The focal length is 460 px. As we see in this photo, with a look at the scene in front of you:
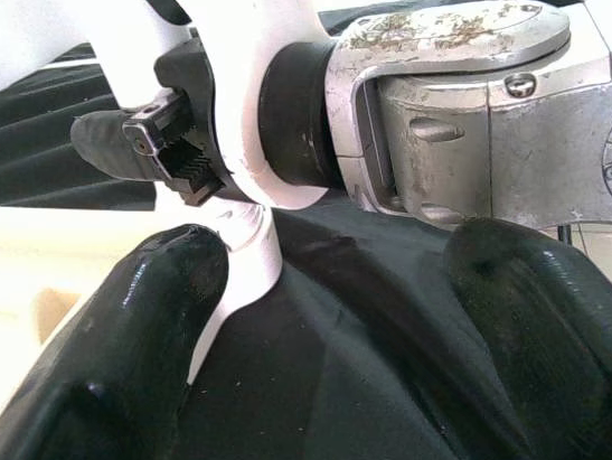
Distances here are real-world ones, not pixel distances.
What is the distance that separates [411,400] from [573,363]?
16.6cm

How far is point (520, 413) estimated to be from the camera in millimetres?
75

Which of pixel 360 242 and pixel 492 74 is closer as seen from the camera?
pixel 492 74

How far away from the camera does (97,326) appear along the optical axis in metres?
0.064

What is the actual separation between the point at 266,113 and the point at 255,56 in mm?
15

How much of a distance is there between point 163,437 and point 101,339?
0.74 inches

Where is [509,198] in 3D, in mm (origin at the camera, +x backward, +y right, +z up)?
(-107, 48, 7)

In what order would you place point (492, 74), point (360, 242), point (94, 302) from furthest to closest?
point (360, 242)
point (492, 74)
point (94, 302)

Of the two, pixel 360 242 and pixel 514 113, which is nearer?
pixel 514 113

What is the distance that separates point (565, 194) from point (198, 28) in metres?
0.096

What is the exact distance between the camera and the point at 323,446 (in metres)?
0.211

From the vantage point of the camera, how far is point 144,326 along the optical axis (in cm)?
6.7

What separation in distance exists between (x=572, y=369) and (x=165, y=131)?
0.356 ft

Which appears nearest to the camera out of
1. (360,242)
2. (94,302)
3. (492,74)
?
(94,302)

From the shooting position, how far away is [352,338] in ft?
0.826

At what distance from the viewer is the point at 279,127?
0.386 feet

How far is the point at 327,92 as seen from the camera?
0.349ft

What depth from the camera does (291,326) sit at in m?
0.271

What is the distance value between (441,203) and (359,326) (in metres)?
0.158

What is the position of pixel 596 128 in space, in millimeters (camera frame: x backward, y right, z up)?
(-94, 60, 21)

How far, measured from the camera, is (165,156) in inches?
5.26

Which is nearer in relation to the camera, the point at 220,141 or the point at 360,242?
the point at 220,141

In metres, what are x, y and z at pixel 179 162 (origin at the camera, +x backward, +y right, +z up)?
(-0.136, -0.038, 0.020)
